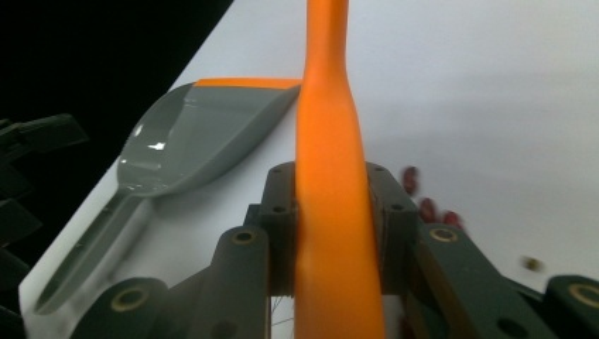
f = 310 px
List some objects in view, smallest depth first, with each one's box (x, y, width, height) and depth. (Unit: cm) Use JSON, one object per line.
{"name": "red bean", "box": [442, 210, 21, 20], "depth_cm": 13.8}
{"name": "red bean", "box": [401, 167, 17, 29], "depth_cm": 15.9}

